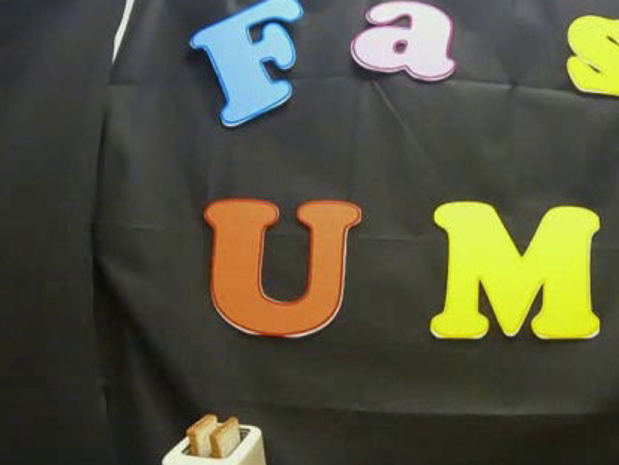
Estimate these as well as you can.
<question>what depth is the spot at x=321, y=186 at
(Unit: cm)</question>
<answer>95.4 cm</answer>
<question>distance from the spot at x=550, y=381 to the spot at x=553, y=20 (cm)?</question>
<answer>88.9 cm</answer>
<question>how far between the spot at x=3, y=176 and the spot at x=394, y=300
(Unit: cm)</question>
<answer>79.8 cm</answer>
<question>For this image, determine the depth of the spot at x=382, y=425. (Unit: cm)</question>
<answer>83.7 cm</answer>
